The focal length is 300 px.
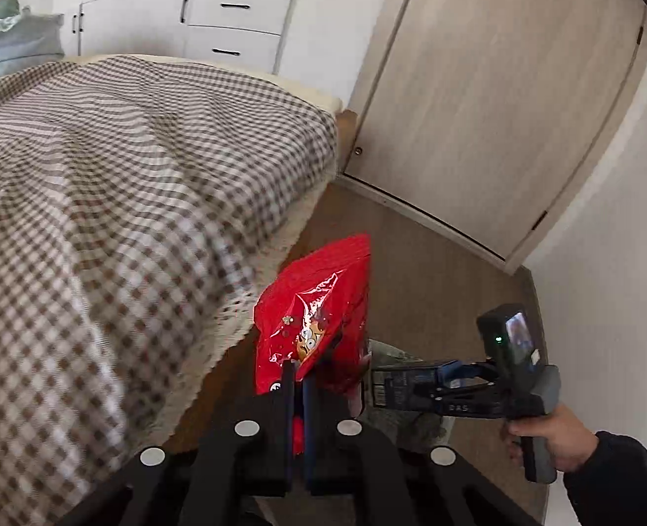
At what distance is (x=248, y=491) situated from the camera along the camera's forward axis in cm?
5.8

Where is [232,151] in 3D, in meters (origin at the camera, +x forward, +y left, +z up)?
(0.271, 0.085, 0.109)

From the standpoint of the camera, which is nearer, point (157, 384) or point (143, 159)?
point (157, 384)

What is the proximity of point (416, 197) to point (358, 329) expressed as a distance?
1.10 meters

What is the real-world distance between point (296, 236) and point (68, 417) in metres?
0.29

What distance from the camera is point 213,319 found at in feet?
0.70

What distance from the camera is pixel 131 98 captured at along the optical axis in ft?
1.14

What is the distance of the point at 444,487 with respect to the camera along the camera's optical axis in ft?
0.17

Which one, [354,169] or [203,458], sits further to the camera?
[354,169]

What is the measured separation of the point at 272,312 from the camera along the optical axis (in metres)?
0.12

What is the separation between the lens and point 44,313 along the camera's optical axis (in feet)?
0.39

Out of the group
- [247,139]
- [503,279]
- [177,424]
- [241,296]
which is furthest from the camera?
[503,279]

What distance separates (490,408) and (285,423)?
0.26 m

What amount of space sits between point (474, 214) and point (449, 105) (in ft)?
1.41

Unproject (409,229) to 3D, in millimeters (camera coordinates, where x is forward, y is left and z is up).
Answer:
(1120, -328, 130)

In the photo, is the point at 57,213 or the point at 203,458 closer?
the point at 203,458

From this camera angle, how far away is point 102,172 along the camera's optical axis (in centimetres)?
21.6

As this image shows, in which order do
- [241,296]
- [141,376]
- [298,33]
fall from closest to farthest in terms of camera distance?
[141,376] < [241,296] < [298,33]

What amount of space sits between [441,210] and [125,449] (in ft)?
3.93

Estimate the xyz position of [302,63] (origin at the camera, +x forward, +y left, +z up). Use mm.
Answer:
(915, 56, 715)

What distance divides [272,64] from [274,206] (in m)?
0.96

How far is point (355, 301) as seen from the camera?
0.404 ft

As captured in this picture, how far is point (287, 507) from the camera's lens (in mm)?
419
